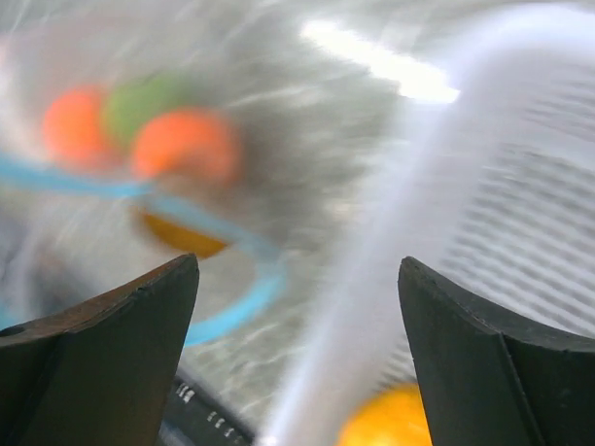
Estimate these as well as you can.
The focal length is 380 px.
(1) Find the difference in distance from the camera, pixel 328,295 versus pixel 448,21. Use cm. Round it.
Solution: 8
(2) I want the depth gap: how far behind pixel 442,438 is pixel 579,301, in cm? Round it.
Solution: 13
(3) Depth estimate for pixel 413,164, please. Use cm. Round it.
Solution: 27
(4) How far away from the viewer does pixel 342,390 sit, in cm? Round it.
Solution: 32
(5) Could you estimate how far pixel 221,405 is from the camera, in cm? Round it.
Solution: 40
